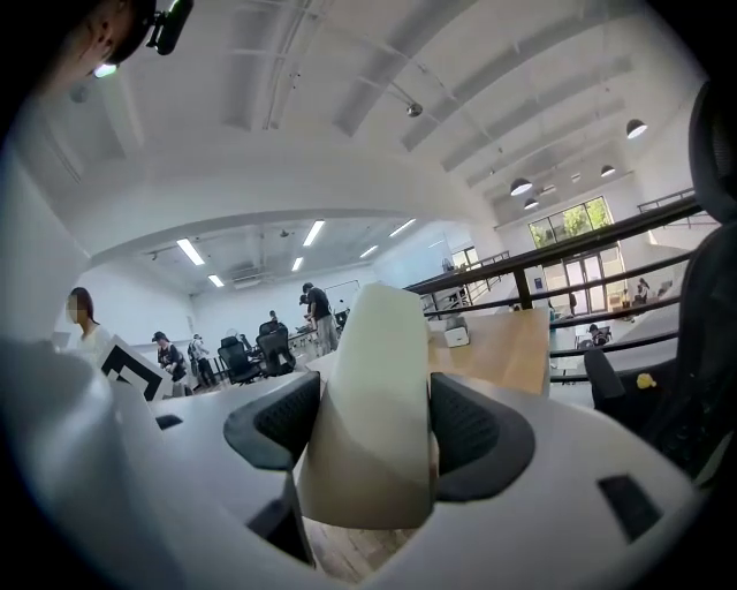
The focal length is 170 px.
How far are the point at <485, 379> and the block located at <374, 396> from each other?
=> approx. 474mm
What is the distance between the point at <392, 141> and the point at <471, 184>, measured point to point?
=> approx. 3006mm
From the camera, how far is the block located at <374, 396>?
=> approx. 79mm
